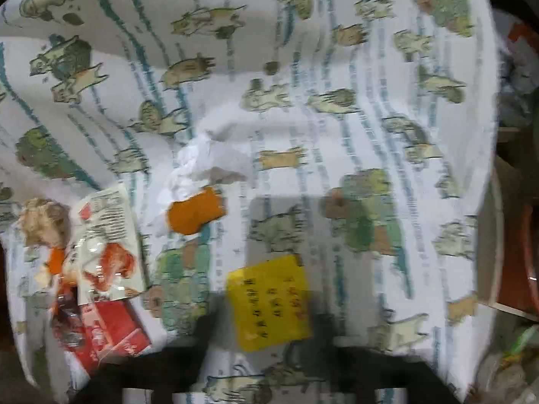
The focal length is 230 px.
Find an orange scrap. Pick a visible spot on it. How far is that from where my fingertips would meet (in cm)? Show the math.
Where the fingertips would meet: pixel (266, 301), depth ≈ 12.9 cm
Orange scrap: pixel (187, 216), depth ≈ 17.1 cm
Forward = object depth - fingertip depth = 17.1 - 12.9 = 4.2 cm
Right of the fingertips ≈ -6.0 cm
Down from the fingertips ≈ -5.2 cm
Straight-line distance = sqrt(forward^2 + right^2 + down^2) = sqrt(4.2^2 + (-6.0)^2 + (-5.2)^2) = 9.0 cm
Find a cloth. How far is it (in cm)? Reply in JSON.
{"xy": [356, 94], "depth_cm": 18.7}
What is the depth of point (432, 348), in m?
0.133
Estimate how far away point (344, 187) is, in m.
0.181
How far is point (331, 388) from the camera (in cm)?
13.7
